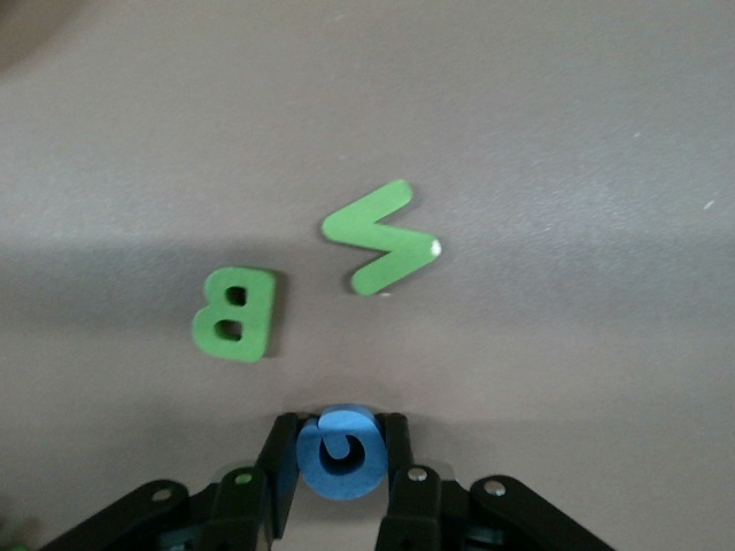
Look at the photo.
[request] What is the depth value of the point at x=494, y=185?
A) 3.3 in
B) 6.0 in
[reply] B
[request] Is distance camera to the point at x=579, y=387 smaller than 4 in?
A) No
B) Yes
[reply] A
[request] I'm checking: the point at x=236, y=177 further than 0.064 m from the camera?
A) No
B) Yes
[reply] B
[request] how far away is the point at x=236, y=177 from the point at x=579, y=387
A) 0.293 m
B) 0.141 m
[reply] B
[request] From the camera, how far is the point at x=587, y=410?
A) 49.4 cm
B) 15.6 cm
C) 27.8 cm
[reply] B
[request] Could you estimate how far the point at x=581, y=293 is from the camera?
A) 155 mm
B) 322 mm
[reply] A
